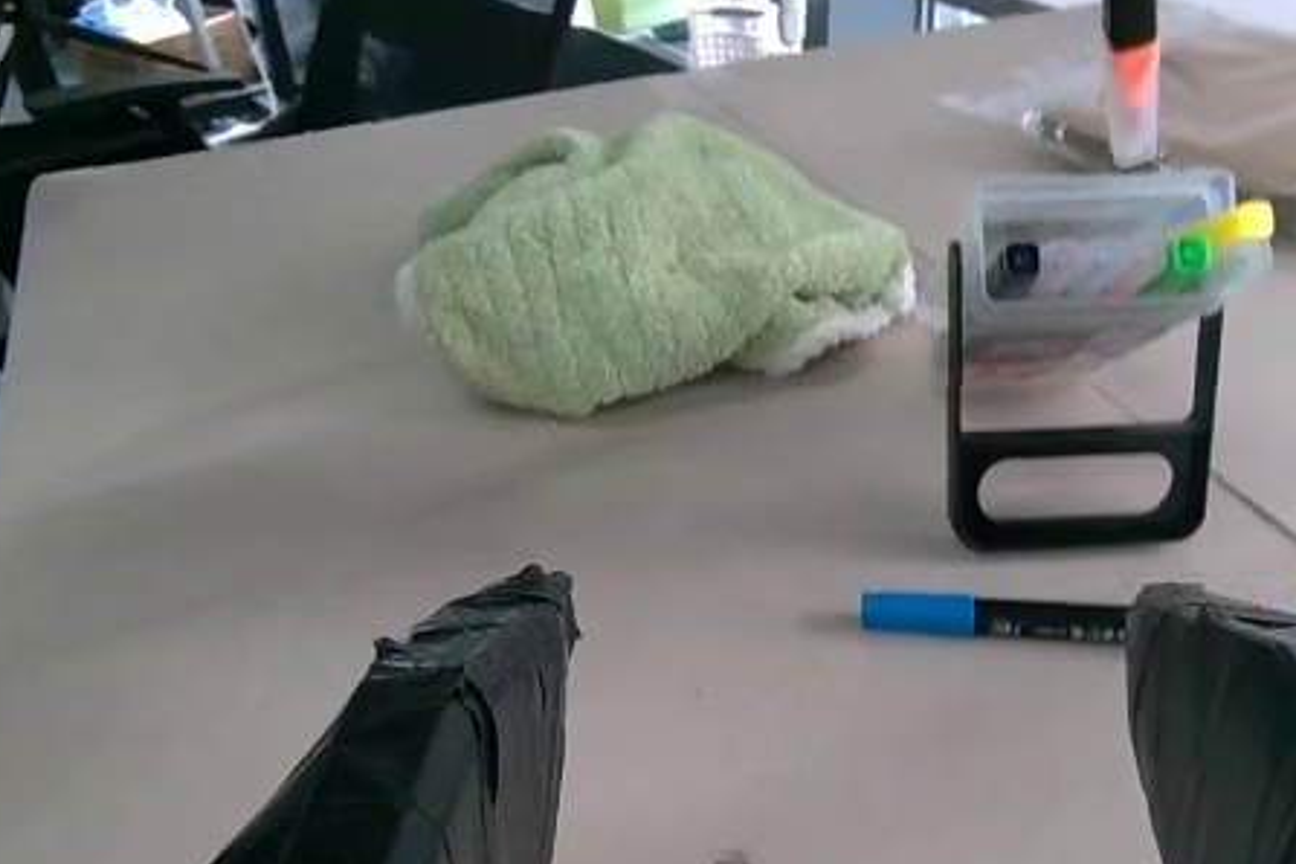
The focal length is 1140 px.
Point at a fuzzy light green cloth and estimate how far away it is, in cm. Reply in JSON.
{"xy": [639, 256], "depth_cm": 39.9}
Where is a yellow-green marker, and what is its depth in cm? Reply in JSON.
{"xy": [1207, 244], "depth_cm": 27.5}
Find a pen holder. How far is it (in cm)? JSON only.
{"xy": [1082, 279], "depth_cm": 28.9}
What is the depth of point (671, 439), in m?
0.380
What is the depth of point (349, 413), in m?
0.406
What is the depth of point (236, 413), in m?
0.411
